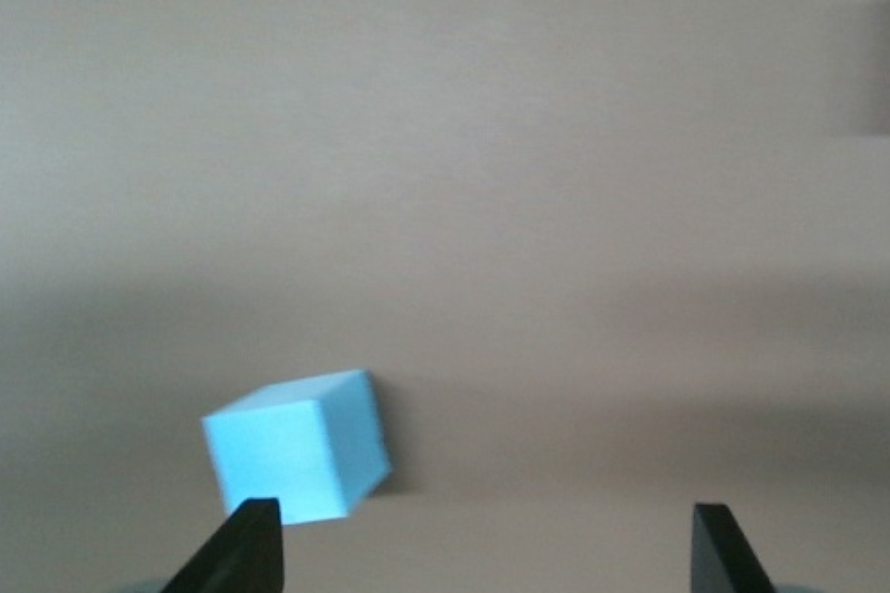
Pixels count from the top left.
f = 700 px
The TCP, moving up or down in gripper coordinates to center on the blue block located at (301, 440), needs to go 0.046 m down.
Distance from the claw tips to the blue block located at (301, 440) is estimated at 0.202 m.
